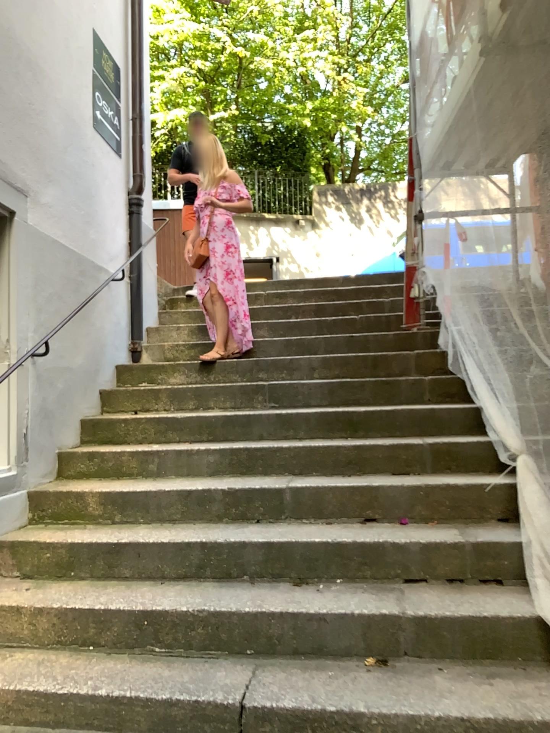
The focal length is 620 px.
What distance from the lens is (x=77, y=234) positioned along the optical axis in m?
3.84

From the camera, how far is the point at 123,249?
4816 mm

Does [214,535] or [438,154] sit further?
[438,154]

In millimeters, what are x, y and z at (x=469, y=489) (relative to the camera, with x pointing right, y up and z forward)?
(916, -593, 2912)

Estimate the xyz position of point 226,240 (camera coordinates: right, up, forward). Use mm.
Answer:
(-361, 898, 4461)

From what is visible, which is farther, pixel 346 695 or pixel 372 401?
pixel 372 401

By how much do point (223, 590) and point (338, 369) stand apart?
1960 millimetres

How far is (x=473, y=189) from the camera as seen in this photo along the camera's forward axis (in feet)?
10.6

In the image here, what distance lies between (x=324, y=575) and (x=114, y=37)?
14.0 feet

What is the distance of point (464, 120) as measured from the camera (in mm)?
3297

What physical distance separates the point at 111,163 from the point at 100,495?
2651 mm

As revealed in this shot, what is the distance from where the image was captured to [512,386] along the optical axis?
2.76m

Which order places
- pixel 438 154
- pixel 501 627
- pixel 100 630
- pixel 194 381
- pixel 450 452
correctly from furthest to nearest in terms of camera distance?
pixel 194 381 → pixel 438 154 → pixel 450 452 → pixel 100 630 → pixel 501 627

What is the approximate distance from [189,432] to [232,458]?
0.44m

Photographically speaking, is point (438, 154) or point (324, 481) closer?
point (324, 481)

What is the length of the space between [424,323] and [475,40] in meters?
2.13

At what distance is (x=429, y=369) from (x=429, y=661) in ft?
7.00

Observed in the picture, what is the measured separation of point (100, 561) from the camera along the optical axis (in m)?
2.72

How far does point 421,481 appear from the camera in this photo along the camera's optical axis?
3.01 metres

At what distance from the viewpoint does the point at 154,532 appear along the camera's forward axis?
112 inches

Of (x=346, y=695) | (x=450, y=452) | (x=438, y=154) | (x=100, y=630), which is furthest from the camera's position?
(x=438, y=154)

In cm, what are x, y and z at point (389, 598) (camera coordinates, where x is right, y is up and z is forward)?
(43, -88, 232)

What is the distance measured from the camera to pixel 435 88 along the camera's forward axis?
13.3 feet
